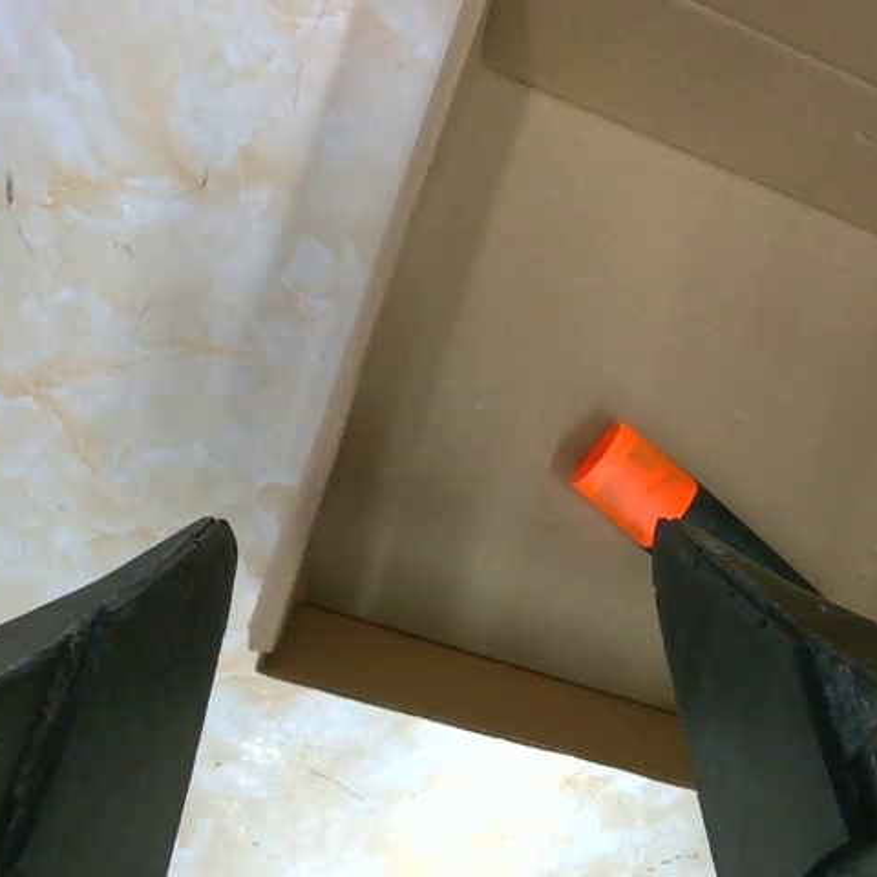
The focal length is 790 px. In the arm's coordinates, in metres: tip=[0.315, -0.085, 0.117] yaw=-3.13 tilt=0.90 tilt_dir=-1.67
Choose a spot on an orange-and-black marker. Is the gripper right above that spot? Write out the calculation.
Orange-and-black marker: pixel (640, 488)
Where the gripper would land: (393, 507)
Offset right in the picture ~ 0.074 m
Offset up in the picture ~ 0.006 m
Picture right, in the arm's axes = (cos(yaw), sin(yaw)) = (cos(-3.13), sin(-3.13)) = (-1.000, -0.012)
Picture up, in the arm's axes = (-sin(yaw), cos(yaw)) = (0.012, -1.000)
Move = offset right * picture right + offset up * picture up = 0.074 * (-1.000, -0.012) + 0.006 * (0.012, -1.000) = (-0.074, -0.007) m
New position = tip + move = (0.315, -0.085) + (-0.074, -0.007) = (0.241, -0.092) m
Distance to move = sqrt((-0.074)**2 + (-0.007)**2) = 0.074 m
Lined up (within 0.02 m)? 0.074 >= 0.02, so no
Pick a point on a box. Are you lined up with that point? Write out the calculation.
Box: pixel (801, 232)
Where the gripper would land: (393, 507)
Offset right in the picture ~ 0.137 m
Offset up in the picture ~ 0.092 m
Picture right, in the arm's axes = (cos(yaw), sin(yaw)) = (cos(-3.13), sin(-3.13)) = (-1.000, -0.012)
Picture up, in the arm's axes = (-sin(yaw), cos(yaw)) = (0.012, -1.000)
Move = offset right * picture right + offset up * picture up = 0.137 * (-1.000, -0.012) + 0.092 * (0.012, -1.000) = (-0.136, -0.094) m
New position = tip + move = (0.315, -0.085) + (-0.136, -0.094) = (0.179, -0.179) m
Distance to move = sqrt((-0.136)**2 + (-0.094)**2) = 0.165 m
Lined up (within 0.02 m)? 0.165 >= 0.02, so no
